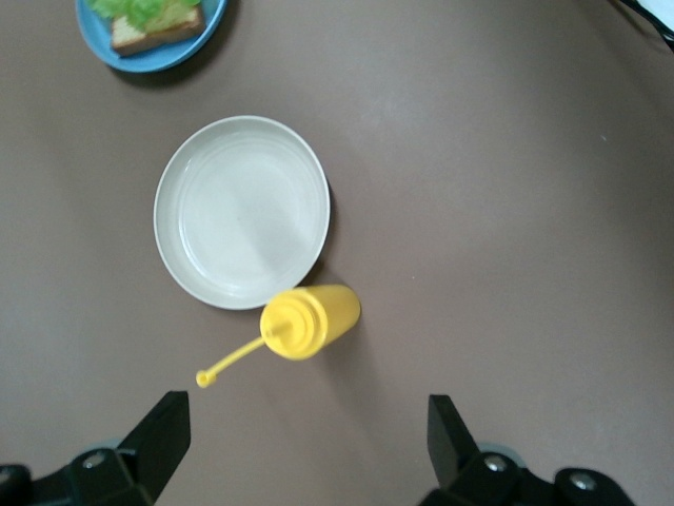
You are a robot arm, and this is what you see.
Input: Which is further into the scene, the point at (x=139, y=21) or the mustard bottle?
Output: The point at (x=139, y=21).
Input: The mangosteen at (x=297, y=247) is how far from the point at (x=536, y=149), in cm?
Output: There isn't a mangosteen in this view.
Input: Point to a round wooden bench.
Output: The camera can't see the round wooden bench from here.
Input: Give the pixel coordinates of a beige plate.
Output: (x=242, y=211)
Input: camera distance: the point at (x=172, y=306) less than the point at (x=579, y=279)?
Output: No.
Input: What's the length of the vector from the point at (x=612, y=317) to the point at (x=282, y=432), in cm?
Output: 34.1cm.
